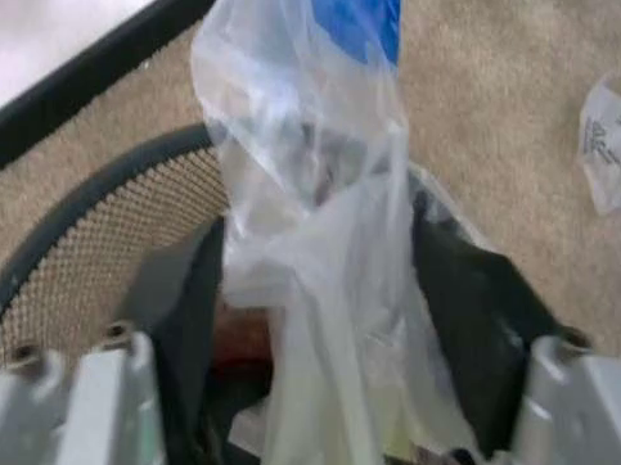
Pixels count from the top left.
The distance from the camera to the spot at pixel column 71, row 62 is 17 inches.
From the lens, the spot at pixel column 120, row 132 is about 18 inches away.
Measured from the camera, the closer of the spot at pixel column 617, row 283 and the spot at pixel column 14, row 27 is the spot at pixel column 14, row 27.
Checking the spot at pixel column 507, row 174 against the spot at pixel column 27, row 168, the one with less depth is the spot at pixel column 27, row 168.
The spot at pixel column 109, row 52 sits 18 inches from the camera.
The real-world distance between the spot at pixel column 109, row 52 and the spot at pixel column 27, row 168 is approximately 5 inches.
